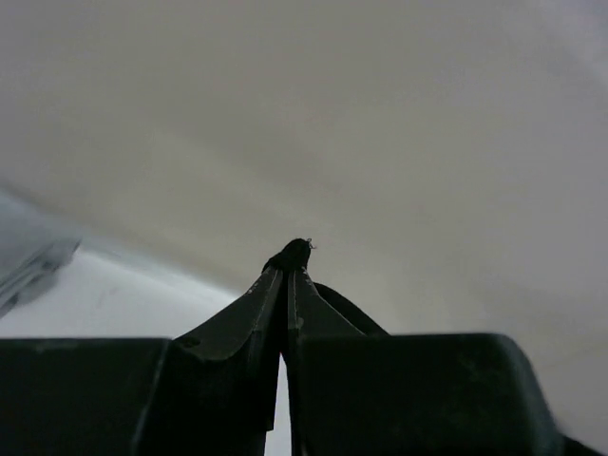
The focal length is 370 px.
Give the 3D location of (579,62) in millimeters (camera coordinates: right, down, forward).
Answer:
(262, -159, 340)

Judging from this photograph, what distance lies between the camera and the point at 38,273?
1.388 ft

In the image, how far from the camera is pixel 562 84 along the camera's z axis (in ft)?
1.165

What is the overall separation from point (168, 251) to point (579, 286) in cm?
63.8

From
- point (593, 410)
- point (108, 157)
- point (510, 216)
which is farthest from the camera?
point (593, 410)

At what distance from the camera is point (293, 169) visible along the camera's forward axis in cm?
44.3

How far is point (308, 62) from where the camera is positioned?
1.155ft

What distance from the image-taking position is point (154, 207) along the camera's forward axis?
0.500 meters

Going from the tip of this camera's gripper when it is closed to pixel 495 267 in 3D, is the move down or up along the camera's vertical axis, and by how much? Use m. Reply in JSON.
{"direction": "down", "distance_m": 0.035}

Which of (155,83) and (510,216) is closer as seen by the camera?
(155,83)

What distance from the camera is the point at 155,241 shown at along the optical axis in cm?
54.7

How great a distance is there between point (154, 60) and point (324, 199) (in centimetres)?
24.3

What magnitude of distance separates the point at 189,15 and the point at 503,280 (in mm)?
555

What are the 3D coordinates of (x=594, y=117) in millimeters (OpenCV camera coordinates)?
(306, -119, 377)

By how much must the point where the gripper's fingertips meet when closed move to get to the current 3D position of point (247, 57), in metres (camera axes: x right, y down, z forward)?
(-0.043, -0.185, 0.203)

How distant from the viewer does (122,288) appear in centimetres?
48.9

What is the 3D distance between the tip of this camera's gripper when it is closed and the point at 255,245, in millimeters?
399

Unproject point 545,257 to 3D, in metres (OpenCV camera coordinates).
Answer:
(0.360, 0.036, 0.531)

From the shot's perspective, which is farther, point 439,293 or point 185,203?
point 439,293

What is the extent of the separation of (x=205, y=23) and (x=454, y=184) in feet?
1.062

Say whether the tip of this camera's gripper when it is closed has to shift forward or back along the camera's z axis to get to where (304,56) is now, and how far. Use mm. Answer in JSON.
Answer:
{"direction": "forward", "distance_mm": 199}

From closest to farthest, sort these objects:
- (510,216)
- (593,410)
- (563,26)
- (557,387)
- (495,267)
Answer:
(563,26) → (510,216) → (495,267) → (593,410) → (557,387)

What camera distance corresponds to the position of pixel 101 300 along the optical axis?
46.5 cm

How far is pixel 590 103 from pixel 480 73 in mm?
121

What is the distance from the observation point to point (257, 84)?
0.370m

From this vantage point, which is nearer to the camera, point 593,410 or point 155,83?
point 155,83

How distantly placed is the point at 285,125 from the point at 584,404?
31.26 inches
